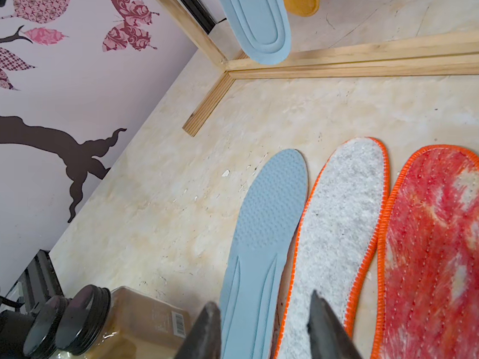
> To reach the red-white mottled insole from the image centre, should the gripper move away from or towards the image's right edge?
towards
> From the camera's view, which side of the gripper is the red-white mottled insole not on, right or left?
left
